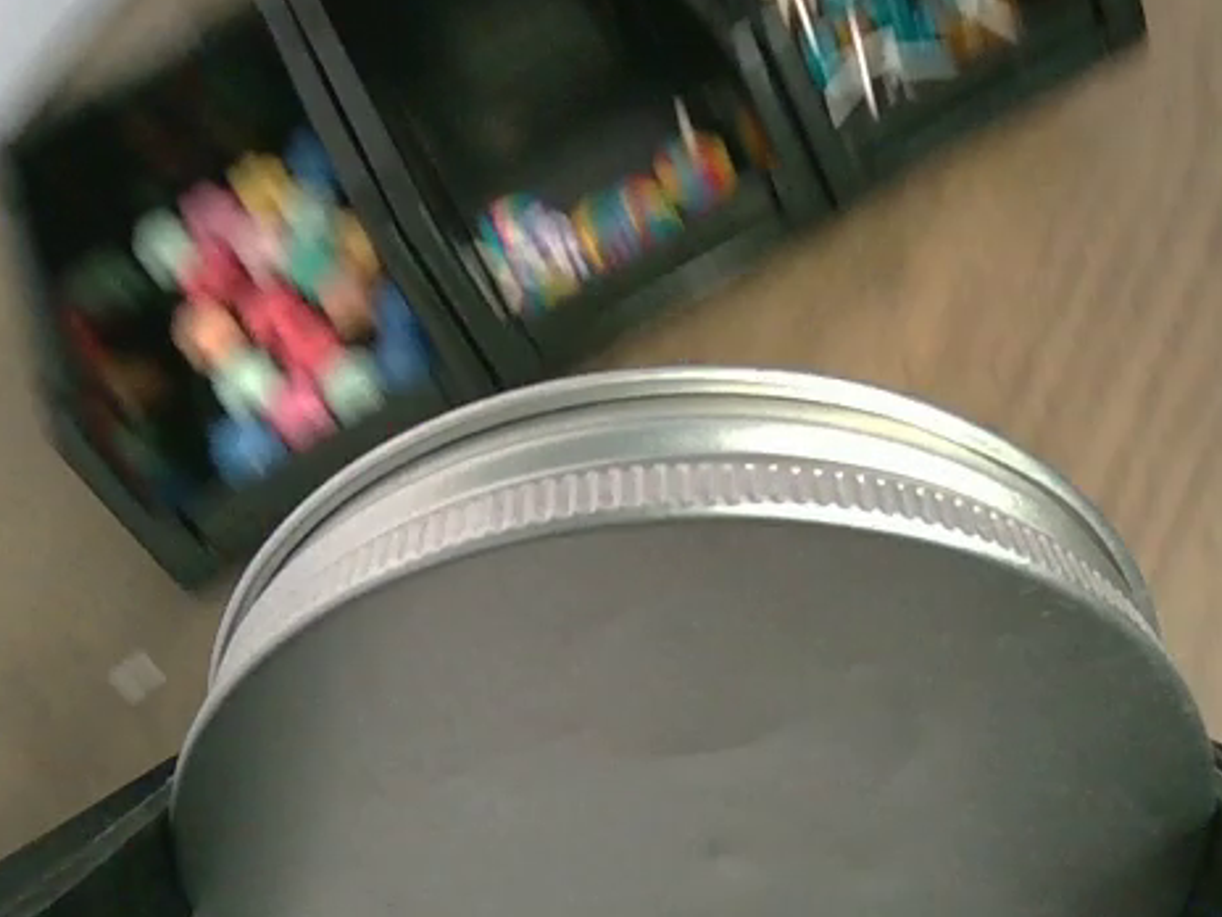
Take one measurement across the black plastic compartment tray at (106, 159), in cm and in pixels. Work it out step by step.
Actual size ≈ 11.9 cm
Edges: (39, 394), (383, 204)
Size in pixels = √((383 − 39)² + (394 − 204)²) = 393 px
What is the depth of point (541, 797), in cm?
6.9
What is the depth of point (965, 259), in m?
0.351
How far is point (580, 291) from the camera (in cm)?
32.7
